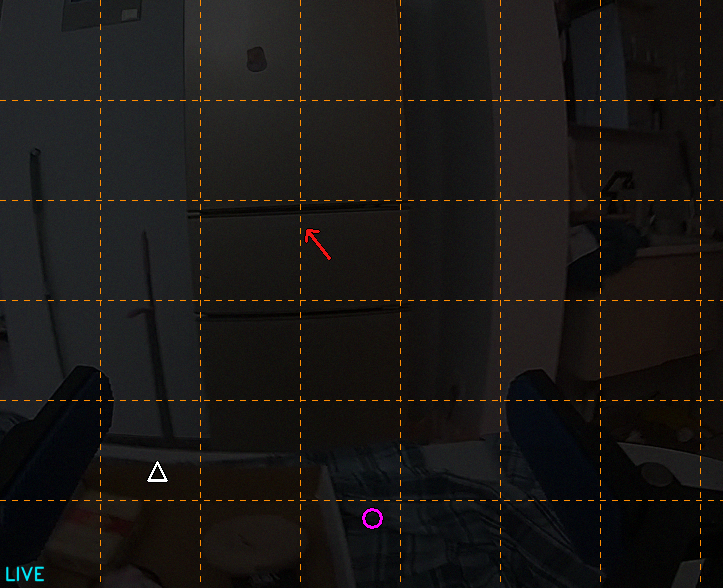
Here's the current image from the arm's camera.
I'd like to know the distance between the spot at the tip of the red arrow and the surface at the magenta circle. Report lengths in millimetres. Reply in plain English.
Around 777 millimetres, point to point.
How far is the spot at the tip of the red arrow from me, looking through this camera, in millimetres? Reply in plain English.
Close to 1070 millimetres.
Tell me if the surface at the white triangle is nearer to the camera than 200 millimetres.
No
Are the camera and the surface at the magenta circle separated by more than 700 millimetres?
No
